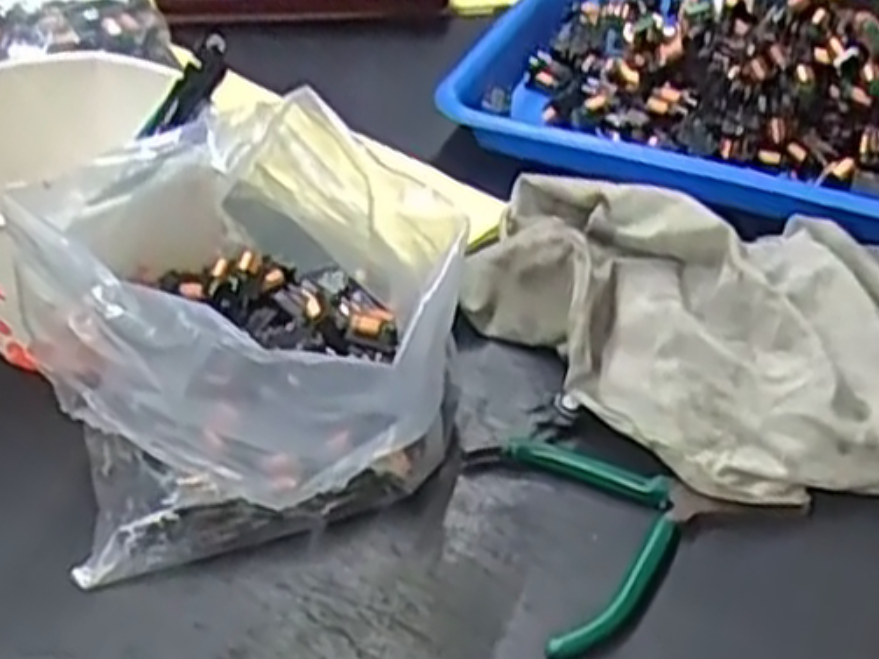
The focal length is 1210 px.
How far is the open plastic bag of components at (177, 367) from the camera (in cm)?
42.9
